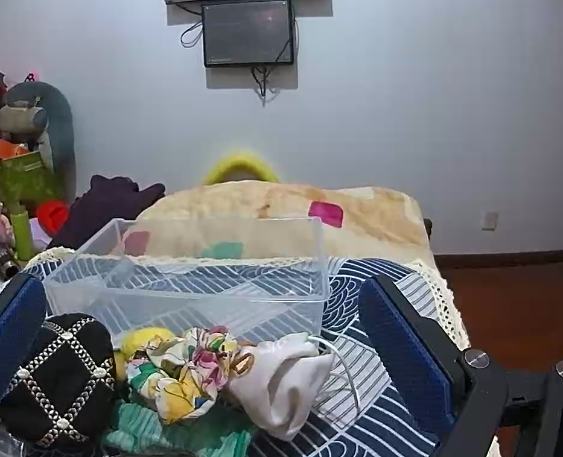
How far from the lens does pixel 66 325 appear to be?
25.2 centimetres

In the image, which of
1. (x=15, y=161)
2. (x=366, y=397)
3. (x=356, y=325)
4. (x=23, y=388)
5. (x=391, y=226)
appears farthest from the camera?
(x=15, y=161)

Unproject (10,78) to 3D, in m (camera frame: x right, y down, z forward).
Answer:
(-1.531, -0.842, 1.598)

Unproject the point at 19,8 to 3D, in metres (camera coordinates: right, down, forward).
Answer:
(-1.434, -1.228, 1.437)

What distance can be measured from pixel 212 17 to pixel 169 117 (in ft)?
1.709

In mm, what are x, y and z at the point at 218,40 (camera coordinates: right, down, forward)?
(-246, -799, 1437)

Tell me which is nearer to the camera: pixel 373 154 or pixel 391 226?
pixel 391 226

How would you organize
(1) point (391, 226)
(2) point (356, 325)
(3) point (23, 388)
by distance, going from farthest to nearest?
(1) point (391, 226)
(2) point (356, 325)
(3) point (23, 388)

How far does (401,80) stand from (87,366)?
163.7 centimetres

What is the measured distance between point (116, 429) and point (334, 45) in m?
1.612

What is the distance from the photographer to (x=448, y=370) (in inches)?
2.95

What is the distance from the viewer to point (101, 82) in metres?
1.601

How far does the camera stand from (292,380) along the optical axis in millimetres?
217

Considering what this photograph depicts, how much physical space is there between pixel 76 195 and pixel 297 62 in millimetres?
1366

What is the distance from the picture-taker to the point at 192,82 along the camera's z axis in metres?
1.584

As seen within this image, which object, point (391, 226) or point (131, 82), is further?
point (131, 82)

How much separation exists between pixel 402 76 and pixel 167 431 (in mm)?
1643

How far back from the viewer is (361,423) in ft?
0.802

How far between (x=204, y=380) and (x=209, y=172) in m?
1.606

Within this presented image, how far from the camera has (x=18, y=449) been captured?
19.2 centimetres

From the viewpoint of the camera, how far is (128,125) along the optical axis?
5.512ft

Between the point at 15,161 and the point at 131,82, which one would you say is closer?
the point at 15,161

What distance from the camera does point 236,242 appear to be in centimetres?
44.4
